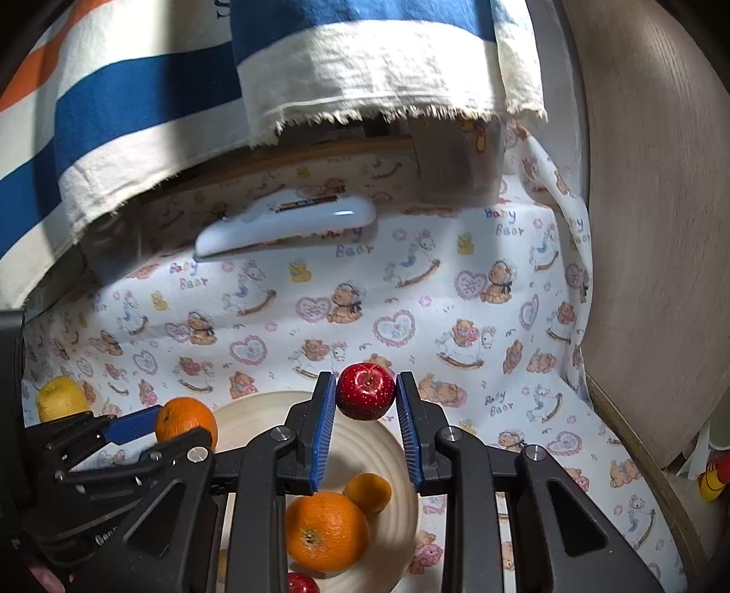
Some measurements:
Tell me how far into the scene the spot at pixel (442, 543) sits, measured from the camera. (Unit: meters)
0.117 m
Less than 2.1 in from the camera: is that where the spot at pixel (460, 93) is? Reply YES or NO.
NO
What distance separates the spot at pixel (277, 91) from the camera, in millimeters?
111 mm
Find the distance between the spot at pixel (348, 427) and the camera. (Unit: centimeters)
20.0 cm
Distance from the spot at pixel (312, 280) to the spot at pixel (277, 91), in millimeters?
137 mm
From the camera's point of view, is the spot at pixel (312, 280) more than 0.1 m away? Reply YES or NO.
YES
